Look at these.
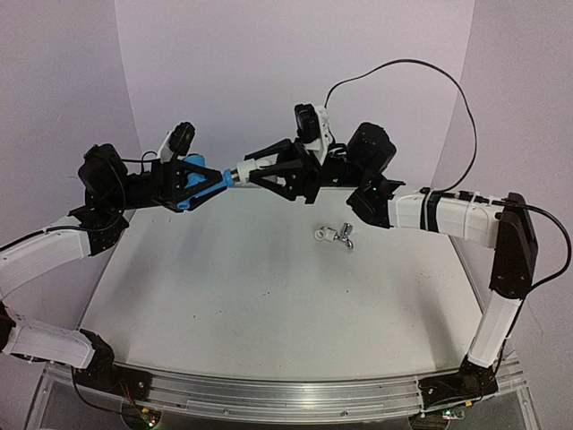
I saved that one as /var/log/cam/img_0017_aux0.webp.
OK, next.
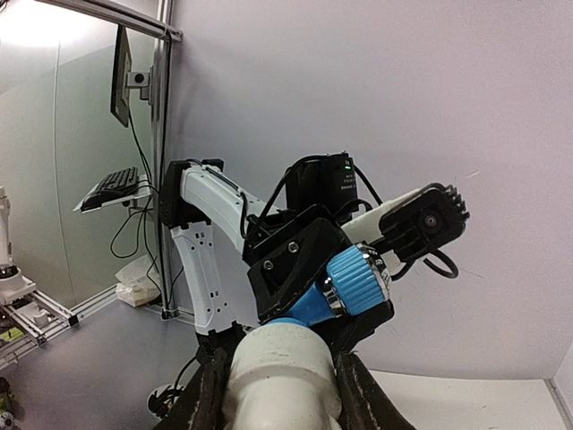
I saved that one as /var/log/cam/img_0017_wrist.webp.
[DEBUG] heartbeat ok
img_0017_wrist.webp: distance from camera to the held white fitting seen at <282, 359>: 8.2 cm
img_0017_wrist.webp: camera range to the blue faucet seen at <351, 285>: 15.7 cm
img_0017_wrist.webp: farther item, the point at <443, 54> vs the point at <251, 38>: the point at <251, 38>
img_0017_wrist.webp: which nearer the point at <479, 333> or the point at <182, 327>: the point at <479, 333>
